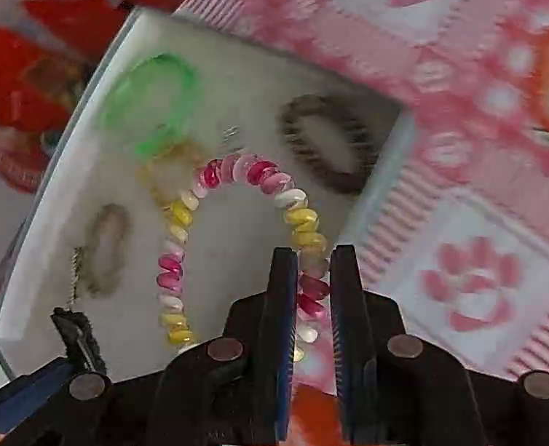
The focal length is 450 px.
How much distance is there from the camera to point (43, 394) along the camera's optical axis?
0.188 m

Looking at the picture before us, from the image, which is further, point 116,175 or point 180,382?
point 116,175

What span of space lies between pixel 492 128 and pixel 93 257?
0.872 feet

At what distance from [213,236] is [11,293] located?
19.0cm

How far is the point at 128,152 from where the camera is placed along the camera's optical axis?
0.297m

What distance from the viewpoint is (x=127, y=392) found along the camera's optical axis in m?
0.075

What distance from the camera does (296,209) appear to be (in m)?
0.134

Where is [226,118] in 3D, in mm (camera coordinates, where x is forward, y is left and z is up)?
(263, 30, 62)

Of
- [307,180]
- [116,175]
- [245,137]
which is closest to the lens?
[307,180]

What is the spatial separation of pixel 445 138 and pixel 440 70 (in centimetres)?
3.8

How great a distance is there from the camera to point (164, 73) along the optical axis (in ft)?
0.944

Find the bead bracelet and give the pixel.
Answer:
(242, 228)

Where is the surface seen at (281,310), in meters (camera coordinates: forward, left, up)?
(0.093, -0.001, -0.018)

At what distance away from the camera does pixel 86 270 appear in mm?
301

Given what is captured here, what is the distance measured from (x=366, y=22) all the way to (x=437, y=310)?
6.44 inches

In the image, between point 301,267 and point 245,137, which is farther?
point 245,137

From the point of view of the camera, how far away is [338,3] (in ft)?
0.807

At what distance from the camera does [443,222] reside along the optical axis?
207mm
